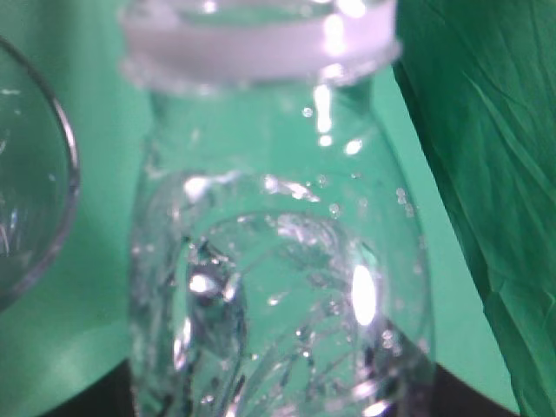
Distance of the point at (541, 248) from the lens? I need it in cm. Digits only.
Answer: 34.8
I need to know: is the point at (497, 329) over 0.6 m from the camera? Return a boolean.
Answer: false
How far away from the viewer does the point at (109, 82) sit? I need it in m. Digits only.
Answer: 0.204
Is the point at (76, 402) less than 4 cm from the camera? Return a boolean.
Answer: false
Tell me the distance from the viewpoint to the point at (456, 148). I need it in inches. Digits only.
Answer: 15.4
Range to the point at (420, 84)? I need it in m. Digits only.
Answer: 0.414
